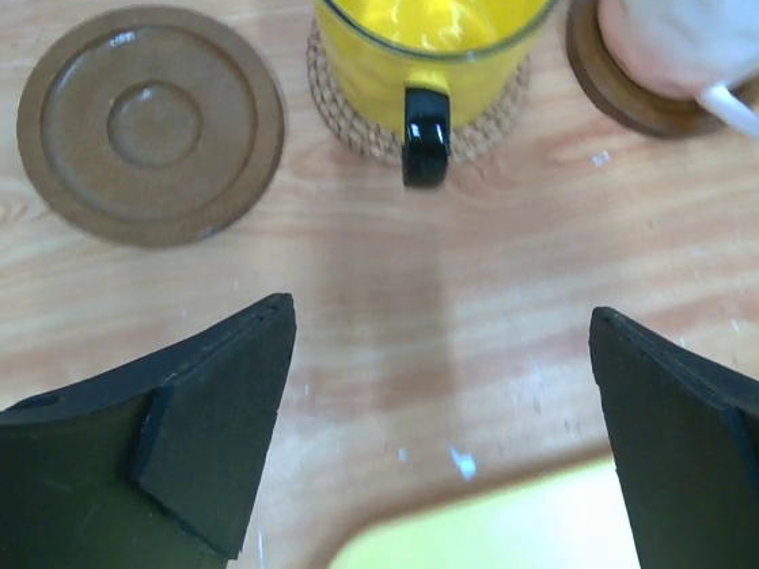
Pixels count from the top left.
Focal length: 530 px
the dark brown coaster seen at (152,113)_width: 0.111 meters
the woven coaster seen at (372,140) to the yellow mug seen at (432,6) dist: 0.070 meters
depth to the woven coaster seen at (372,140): 0.246 meters
